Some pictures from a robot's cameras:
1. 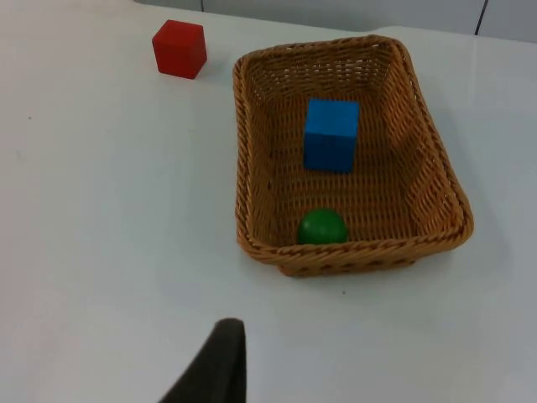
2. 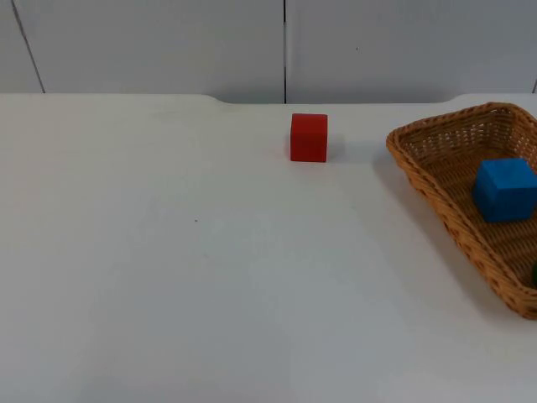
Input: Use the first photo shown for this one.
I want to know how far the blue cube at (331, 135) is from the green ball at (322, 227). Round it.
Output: 10 centimeters
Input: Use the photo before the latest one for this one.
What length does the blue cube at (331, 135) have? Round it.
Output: 7 centimeters
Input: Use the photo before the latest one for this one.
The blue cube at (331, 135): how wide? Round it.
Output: 5 centimeters
